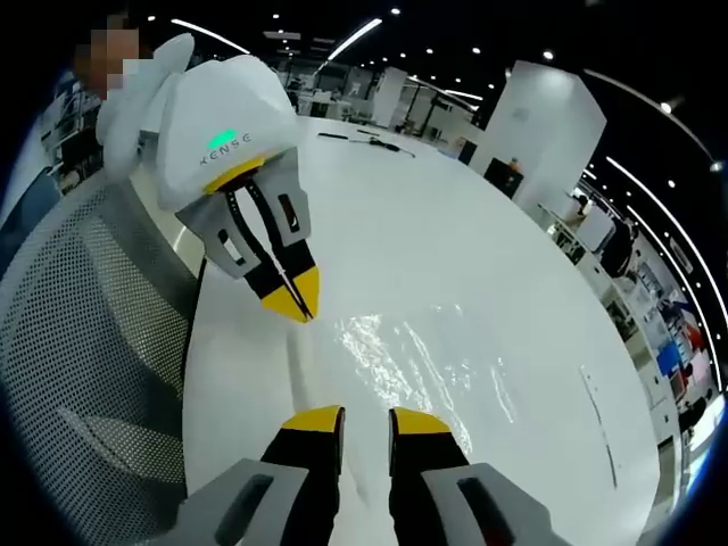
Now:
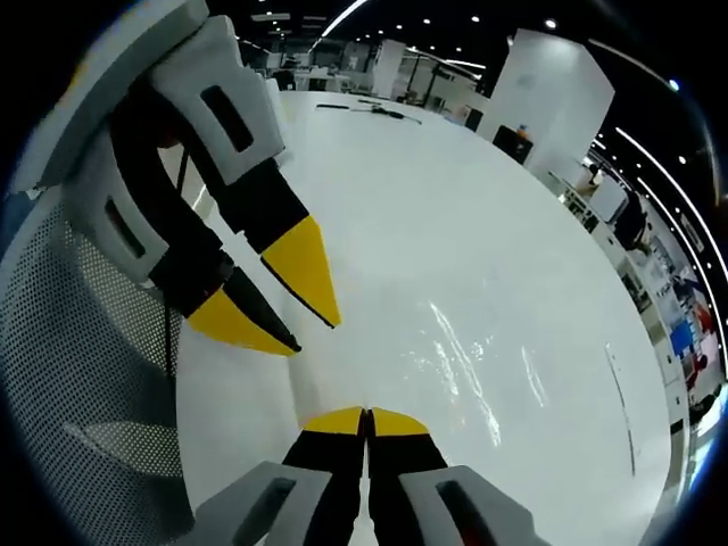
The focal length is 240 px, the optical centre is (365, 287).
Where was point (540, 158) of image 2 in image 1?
[530, 191]
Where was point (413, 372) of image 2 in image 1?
[390, 385]
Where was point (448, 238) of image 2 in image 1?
[430, 269]
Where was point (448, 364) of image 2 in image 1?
[422, 381]
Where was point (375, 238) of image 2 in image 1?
[364, 267]
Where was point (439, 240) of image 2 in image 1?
[421, 271]
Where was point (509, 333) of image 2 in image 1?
[481, 356]
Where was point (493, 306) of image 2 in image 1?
[467, 332]
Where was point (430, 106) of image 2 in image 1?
[427, 136]
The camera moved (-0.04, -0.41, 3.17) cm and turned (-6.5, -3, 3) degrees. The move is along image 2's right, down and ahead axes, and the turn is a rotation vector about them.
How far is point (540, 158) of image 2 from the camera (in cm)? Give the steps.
In image 1: (530, 191)
Lens distortion: too large to triangulate
Depth ≈ 146.2 cm
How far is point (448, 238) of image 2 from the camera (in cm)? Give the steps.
In image 1: (430, 269)
Lens distortion: small
With the camera's turn undone = (430, 269) rotated by (6.5, 3, -3) degrees = (443, 237)
Shift in x = 443 - 448 = -5 px, too small to triangulate
Depth ≈ 30.3 cm
